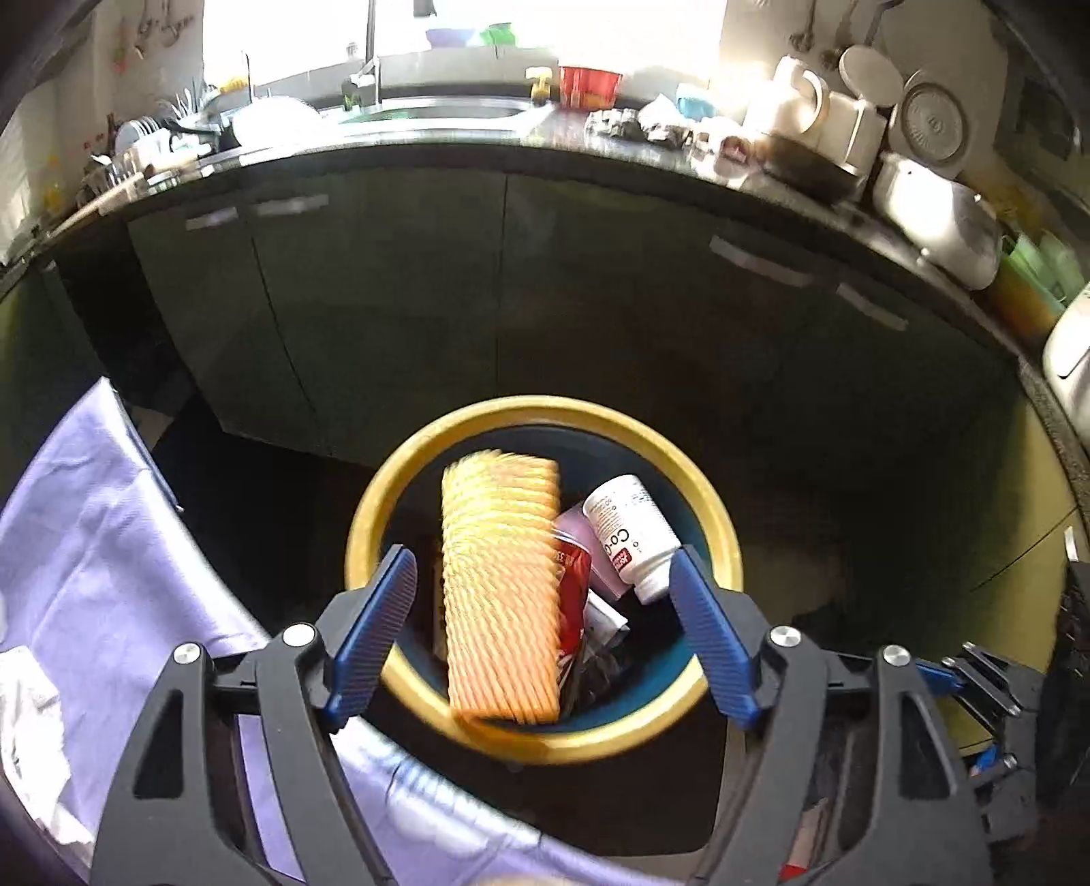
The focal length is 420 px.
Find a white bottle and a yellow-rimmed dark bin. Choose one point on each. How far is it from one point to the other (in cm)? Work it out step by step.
White bottle: pixel (631, 536), depth ≈ 26.0 cm
Yellow-rimmed dark bin: pixel (709, 525), depth ≈ 25.2 cm
Offset across the image ≈ 5.1 cm
Depth offset = 26.0 - 25.2 = 0.8 cm
Distance = √(offset across the image² + depth offset²) = √(5.1² + 0.8²) = 5.2 cm
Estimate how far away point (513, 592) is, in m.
0.192
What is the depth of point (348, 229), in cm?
46.0
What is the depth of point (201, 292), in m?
0.558
